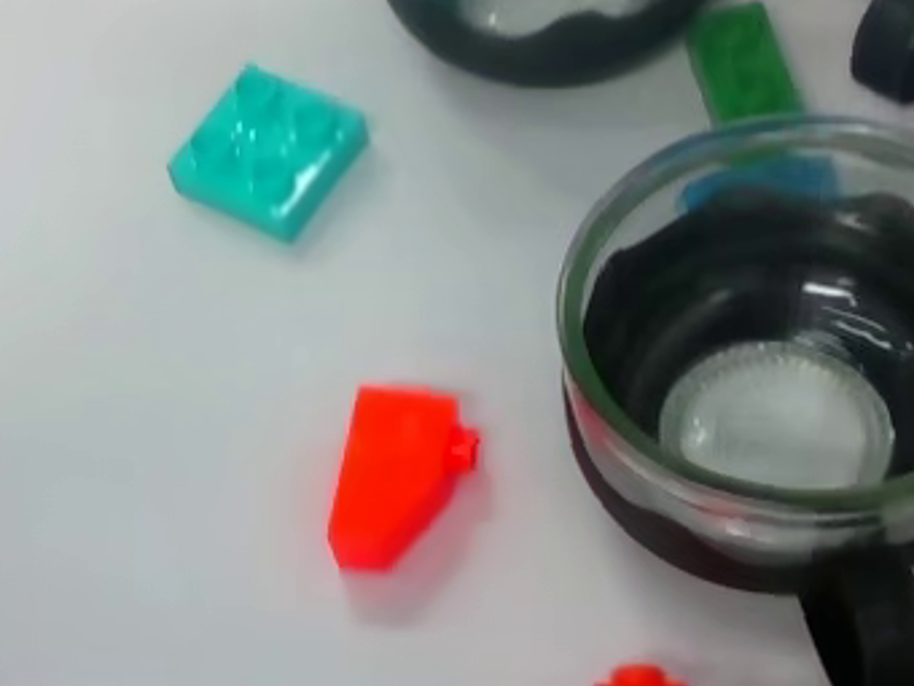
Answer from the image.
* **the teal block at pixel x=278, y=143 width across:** 0.032 metres
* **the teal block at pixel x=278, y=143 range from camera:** 0.342 metres
